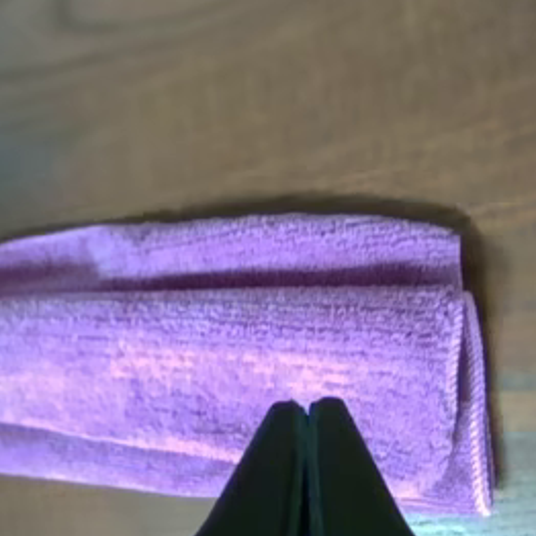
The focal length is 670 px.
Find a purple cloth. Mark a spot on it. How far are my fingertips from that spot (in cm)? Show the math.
Where the fingertips would meet: at (299, 451), depth ~ 9.5 cm
Purple cloth: at (109, 354), depth ~ 28.7 cm
Forward = object depth - fingertip depth = 28.7 - 9.5 = 19.2 cm
Right of the fingertips ~ -8.3 cm
Down from the fingertips ~ 2.9 cm
Straight-line distance = sqrt(forward**2 + right**2 + down**2) = sqrt(19.2**2 + (-8.3)**2 + 2.9**2) = 21.1 cm
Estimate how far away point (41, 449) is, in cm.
32.1
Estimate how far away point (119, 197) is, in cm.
33.2
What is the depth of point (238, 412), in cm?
27.1
